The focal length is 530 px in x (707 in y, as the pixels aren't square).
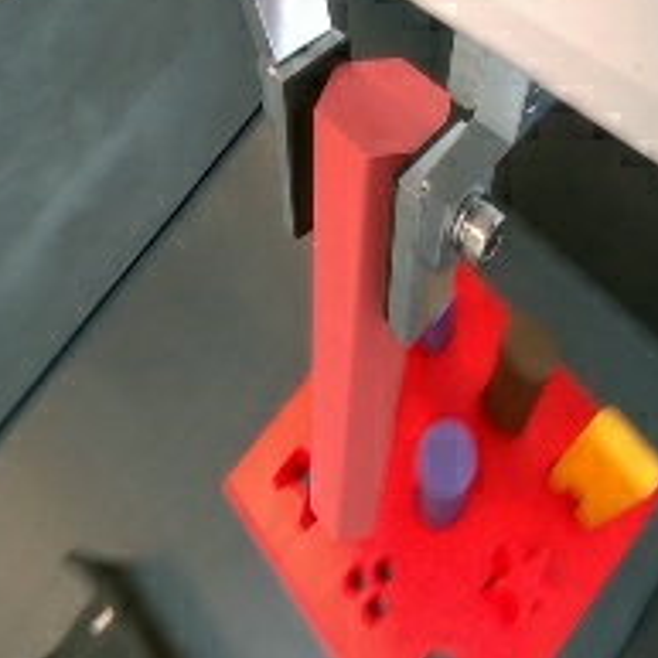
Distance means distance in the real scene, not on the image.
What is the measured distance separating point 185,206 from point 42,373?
189 mm

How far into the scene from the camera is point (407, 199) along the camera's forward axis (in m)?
0.11

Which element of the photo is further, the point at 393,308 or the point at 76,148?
the point at 76,148

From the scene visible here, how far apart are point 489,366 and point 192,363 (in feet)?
0.89

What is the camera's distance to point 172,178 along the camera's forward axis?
0.55 metres

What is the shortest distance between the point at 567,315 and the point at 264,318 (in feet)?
0.90

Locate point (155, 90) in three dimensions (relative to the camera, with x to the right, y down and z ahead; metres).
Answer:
(-0.173, -0.178, 0.537)

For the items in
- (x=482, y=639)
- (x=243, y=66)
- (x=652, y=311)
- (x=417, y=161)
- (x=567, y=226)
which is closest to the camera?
(x=417, y=161)

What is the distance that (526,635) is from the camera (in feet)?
1.14

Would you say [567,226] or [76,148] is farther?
[76,148]

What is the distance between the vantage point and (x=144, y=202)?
1.784ft

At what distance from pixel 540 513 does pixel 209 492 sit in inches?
10.77

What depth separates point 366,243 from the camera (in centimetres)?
12.6

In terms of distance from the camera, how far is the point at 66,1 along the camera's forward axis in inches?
19.78

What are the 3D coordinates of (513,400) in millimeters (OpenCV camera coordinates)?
(117, 34, 333)

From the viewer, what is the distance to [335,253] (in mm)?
134

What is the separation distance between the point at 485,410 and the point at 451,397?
2.8cm

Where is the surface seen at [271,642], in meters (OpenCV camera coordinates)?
(-0.047, 0.191, 0.422)

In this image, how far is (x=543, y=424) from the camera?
38.8 cm

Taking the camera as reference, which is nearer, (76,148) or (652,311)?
(652,311)

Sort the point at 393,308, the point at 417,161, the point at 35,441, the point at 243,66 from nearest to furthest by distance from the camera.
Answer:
the point at 417,161, the point at 393,308, the point at 35,441, the point at 243,66

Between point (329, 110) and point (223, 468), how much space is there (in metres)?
0.39

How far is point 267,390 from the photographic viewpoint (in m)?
0.49
